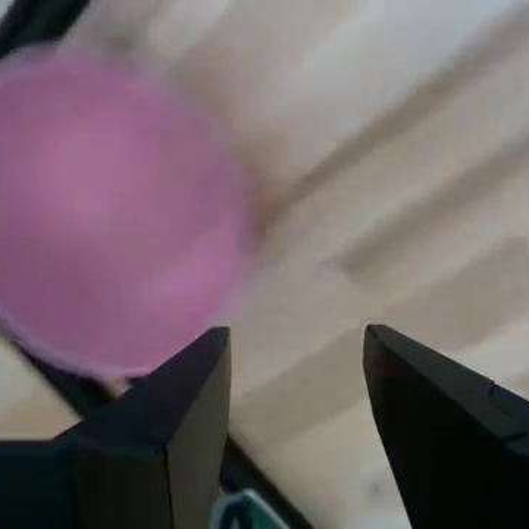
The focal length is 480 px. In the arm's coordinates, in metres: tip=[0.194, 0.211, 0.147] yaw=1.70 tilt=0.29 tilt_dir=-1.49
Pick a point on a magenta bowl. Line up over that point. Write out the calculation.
Magenta bowl: pixel (93, 215)
Where the gripper would land: (351, 212)
Gap right in the image ≈ -0.144 m
Gap up in the image ≈ -0.006 m
Image right, in the arm's axes = (cos(yaw), sin(yaw)) = (cos(1.70), sin(1.70)) = (-0.129, 0.992)
Image up, in the arm's axes = (-sin(yaw), cos(yaw)) = (-0.992, -0.129)
Move = gap right × image right + gap up × image up = -0.144 × (-0.129, 0.992) + (-0.006) × (-0.992, -0.129) = (0.025, -0.142) m
Target = tip + move = (0.194, 0.211) + (0.025, -0.142) = (0.219, 0.069) m
Distance to move = √(0.025² + (-0.142)²) = 0.144 m
Lined up to begin with (within 0.02 m)? 0.144 ≥ 0.02, so no
